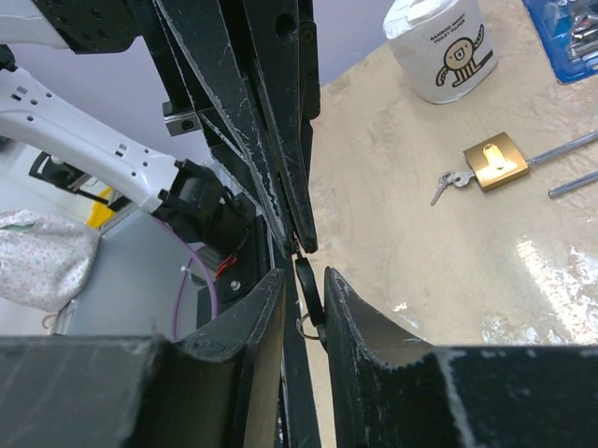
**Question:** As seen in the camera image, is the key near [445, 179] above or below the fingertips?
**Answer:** Above.

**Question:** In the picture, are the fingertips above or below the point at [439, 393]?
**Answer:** Above.

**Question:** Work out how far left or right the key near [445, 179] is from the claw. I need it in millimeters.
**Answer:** 155 mm right.

